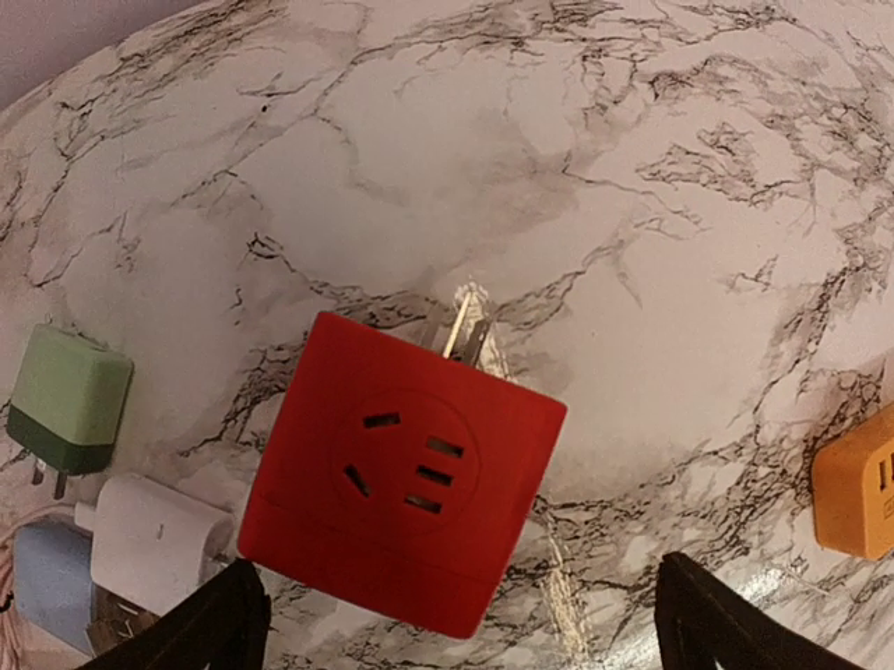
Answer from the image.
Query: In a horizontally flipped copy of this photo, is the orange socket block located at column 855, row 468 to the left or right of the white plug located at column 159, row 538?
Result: left
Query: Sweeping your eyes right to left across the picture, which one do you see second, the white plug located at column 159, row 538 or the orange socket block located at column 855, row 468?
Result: the white plug
